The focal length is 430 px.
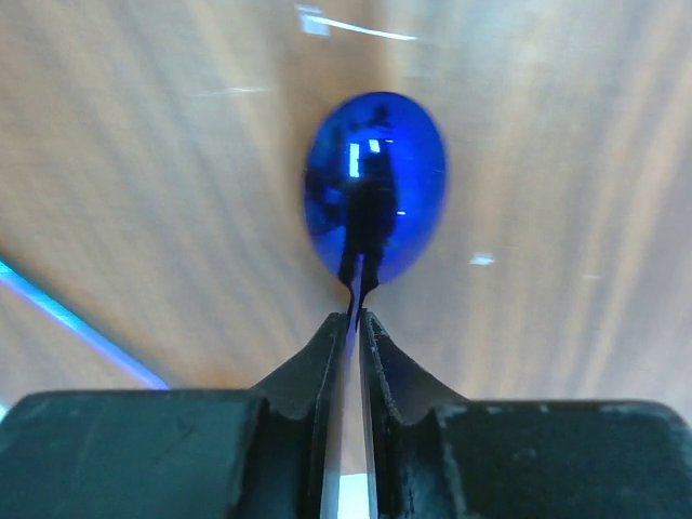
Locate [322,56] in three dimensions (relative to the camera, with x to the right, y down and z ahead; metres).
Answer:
(-0.008, -0.051, 0.102)

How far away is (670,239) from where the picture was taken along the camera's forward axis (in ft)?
0.469

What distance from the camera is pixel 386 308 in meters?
0.160

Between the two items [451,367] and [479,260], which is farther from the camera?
[451,367]

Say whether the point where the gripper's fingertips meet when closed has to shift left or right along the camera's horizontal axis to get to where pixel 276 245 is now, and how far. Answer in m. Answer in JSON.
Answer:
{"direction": "left", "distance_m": 0.024}

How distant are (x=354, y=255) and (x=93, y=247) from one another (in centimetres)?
8.5

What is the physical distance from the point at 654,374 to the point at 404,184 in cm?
16.6

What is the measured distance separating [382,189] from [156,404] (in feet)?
0.290

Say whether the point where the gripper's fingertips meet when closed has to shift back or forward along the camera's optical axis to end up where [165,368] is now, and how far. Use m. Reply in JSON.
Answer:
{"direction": "forward", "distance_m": 0.029}

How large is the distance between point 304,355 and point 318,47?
0.240 feet

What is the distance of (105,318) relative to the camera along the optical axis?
0.517 feet

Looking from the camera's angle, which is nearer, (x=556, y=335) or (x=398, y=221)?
(x=398, y=221)

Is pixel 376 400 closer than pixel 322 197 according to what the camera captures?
Yes

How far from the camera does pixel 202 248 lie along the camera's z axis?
5.43 inches

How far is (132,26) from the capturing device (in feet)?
0.316

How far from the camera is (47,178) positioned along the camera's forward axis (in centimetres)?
12.0

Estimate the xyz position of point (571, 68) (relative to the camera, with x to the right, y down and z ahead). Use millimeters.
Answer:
(55, -50, 106)

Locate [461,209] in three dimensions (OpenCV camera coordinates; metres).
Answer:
(0.033, -0.018, 0.132)

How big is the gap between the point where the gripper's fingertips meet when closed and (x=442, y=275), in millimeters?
36

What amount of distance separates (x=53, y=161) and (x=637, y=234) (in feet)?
0.594

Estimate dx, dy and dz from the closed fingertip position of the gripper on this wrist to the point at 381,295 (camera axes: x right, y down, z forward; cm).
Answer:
(1.1, -0.7, 0.5)

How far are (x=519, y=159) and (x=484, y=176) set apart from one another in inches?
0.42

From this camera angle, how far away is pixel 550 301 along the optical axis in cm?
16.0

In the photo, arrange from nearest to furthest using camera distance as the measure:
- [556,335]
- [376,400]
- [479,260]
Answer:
[376,400] < [479,260] < [556,335]

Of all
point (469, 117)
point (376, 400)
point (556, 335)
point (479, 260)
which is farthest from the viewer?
point (556, 335)

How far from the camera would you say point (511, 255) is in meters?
0.145

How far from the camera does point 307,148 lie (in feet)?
0.385
